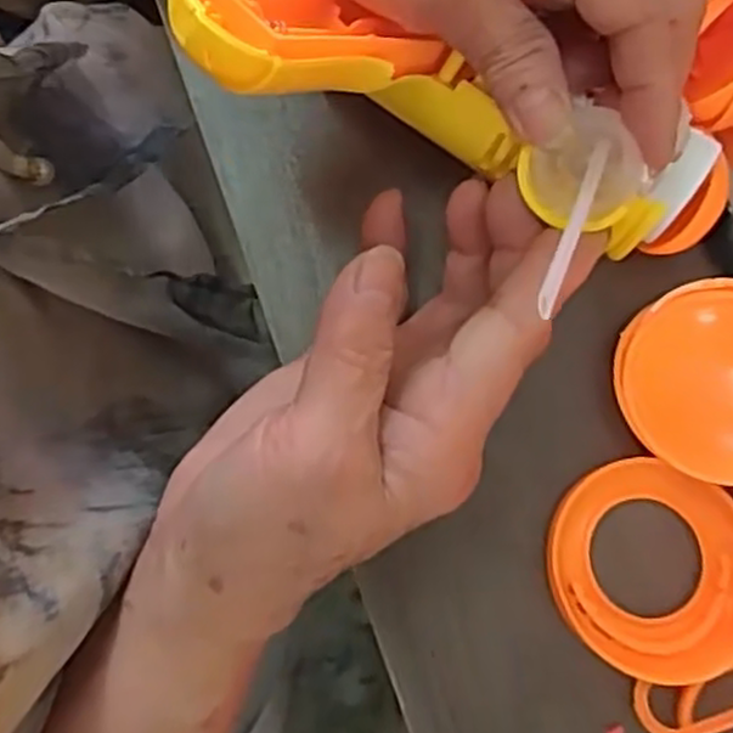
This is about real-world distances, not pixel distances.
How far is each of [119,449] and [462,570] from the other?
11.3 cm

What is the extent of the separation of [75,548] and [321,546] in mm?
71

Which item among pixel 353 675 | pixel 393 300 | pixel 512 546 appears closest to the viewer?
pixel 393 300

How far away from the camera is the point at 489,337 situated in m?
0.227

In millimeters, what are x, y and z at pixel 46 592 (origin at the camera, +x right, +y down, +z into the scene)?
(-79, 53, 225)

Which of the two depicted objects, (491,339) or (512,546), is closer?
(491,339)

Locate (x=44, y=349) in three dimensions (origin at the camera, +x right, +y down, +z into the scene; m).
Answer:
(-0.100, -0.007, 0.271)

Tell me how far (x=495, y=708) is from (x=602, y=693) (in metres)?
0.031

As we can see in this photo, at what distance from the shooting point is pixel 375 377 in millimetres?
219

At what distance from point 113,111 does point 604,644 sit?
0.960ft

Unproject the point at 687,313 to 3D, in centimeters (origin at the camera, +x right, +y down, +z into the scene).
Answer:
(9.6, -1.8, 26.1)

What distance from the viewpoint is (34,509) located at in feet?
0.781

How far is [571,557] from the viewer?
26.9 centimetres

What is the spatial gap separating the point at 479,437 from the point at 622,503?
2.83 inches

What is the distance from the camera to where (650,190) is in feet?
0.772

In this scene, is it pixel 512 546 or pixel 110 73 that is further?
pixel 110 73

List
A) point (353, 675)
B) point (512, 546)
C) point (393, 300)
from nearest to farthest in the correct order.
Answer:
point (393, 300) → point (512, 546) → point (353, 675)

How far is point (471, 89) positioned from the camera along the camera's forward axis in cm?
23.5

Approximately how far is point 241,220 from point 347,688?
0.211 metres

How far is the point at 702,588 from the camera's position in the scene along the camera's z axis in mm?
269

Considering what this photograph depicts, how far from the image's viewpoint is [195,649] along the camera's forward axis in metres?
0.234

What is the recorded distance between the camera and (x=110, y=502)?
0.264 metres

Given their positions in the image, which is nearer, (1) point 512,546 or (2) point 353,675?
(1) point 512,546
